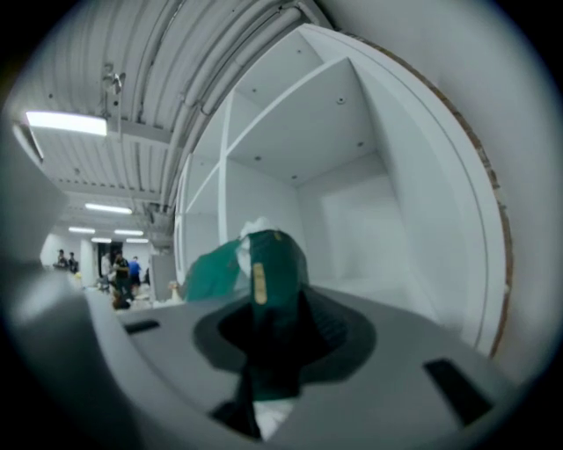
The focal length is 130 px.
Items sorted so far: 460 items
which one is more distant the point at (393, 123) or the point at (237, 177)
the point at (237, 177)

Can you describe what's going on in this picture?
A fisheye view from a gripper shows something dark green held up in front of an empty white shelving unit, with people in a large room in the background.

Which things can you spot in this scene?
I can see a white shelving unit, a dark green item, grey gripper parts, ceiling lights, overhead pipes and some people in the distance.

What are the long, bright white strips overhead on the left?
They are ceiling light fixtures.

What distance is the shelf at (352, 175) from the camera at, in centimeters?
about 30.5 cm

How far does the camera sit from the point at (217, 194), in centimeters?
about 39.0 cm

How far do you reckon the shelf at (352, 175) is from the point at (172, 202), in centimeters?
about 301.2 cm

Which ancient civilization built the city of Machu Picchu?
Machu Picchu was built by the Inca.

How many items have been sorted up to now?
So far, 460 items have been sorted.

